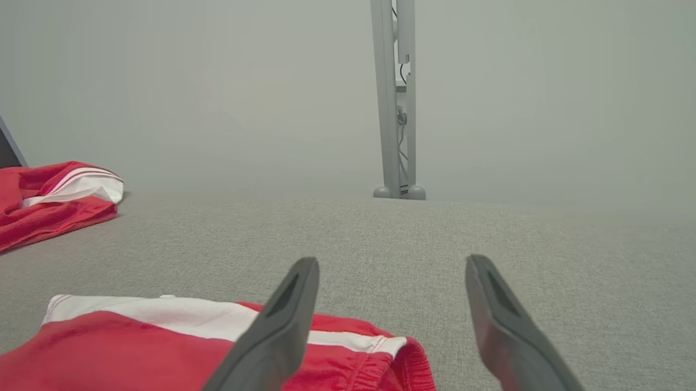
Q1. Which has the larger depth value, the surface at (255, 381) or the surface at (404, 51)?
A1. The surface at (404, 51).

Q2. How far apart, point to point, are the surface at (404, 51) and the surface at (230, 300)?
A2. 53 cm.

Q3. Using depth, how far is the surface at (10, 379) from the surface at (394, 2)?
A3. 66 cm.

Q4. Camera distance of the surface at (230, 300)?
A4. 31 cm.

